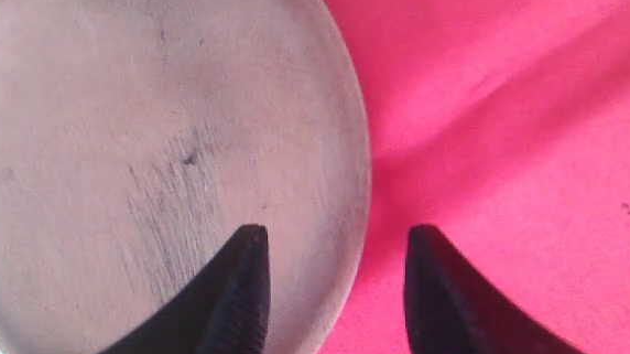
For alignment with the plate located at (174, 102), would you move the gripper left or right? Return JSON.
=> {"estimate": "left"}
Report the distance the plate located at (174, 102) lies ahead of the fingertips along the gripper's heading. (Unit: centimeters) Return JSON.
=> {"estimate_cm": 5.4}
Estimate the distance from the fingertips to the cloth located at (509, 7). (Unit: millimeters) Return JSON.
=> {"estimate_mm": 73}
